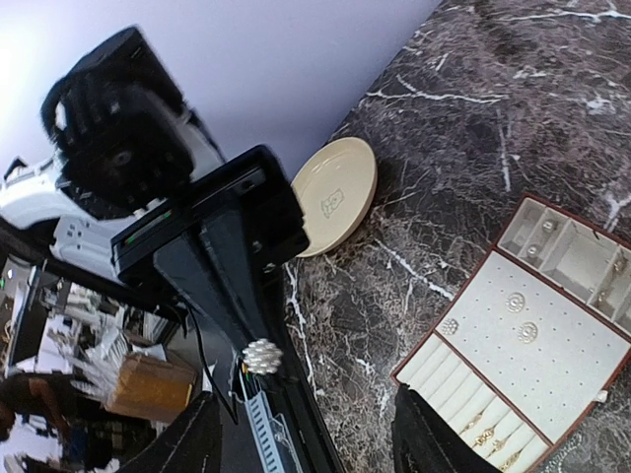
Question: Distance from camera: which is greater, pixel (369, 263) or pixel (236, 185)?
A. pixel (369, 263)
B. pixel (236, 185)
Answer: A

Question: Distance from camera: which is greater, pixel (341, 153) or pixel (40, 291)?
A. pixel (40, 291)
B. pixel (341, 153)
Answer: A

Question: Distance from camera: which is greater, pixel (391, 250) or pixel (187, 64)?
A. pixel (187, 64)
B. pixel (391, 250)
Answer: A

Question: Depth estimate for pixel (66, 291), please.
A. 36 cm
B. 75 cm
C. 160 cm
D. 17 cm
Answer: B

Question: Estimate the distance that separates pixel (187, 64) and pixel (40, 291).
A. 71 cm
B. 48 cm
Answer: A

Question: Estimate, in the real 3D scene, the distance from pixel (369, 263) to pixel (66, 291).
A. 155 cm
B. 82 cm
C. 295 cm
Answer: B

